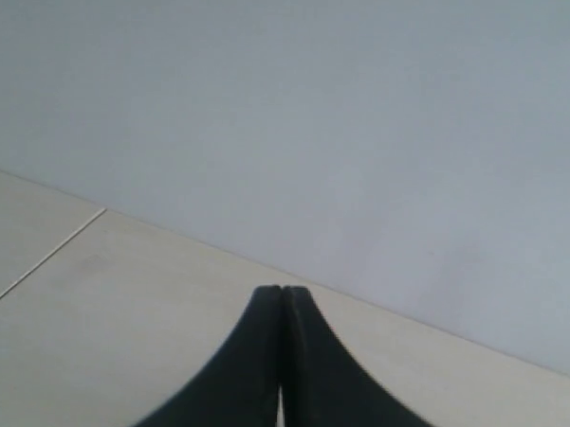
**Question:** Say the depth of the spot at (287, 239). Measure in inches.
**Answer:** About 29.4 inches

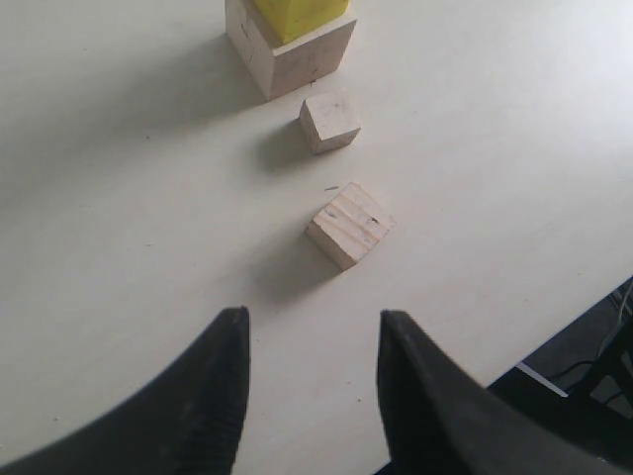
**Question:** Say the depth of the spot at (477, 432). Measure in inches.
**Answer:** About 2.7 inches

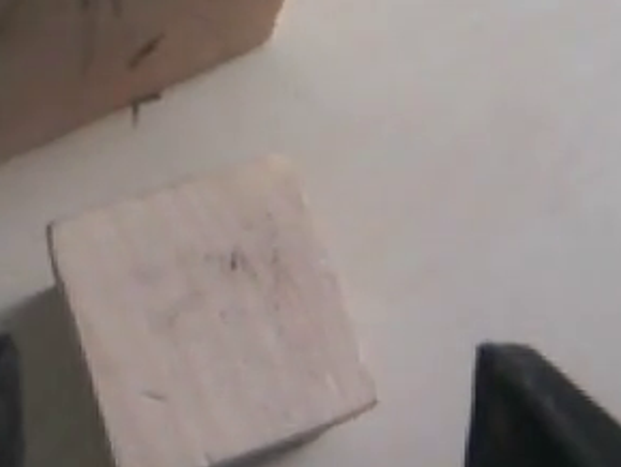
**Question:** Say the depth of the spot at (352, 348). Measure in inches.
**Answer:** About 6.1 inches

